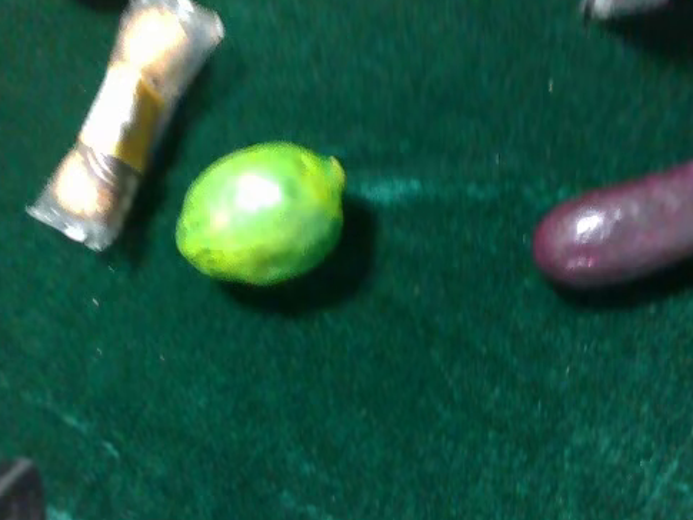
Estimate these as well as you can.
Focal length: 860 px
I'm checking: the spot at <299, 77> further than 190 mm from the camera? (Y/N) Y
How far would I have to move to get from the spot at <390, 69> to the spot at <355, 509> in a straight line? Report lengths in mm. 234 mm
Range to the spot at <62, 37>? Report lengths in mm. 497 mm
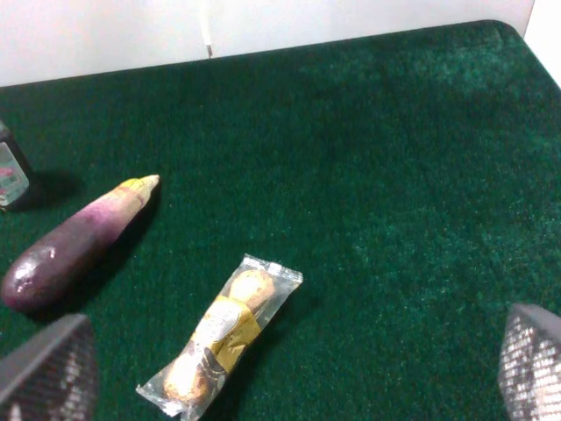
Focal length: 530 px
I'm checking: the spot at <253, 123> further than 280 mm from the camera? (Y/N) Y
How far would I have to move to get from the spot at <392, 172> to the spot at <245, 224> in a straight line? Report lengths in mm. 153 mm
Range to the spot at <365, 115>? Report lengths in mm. 577 mm
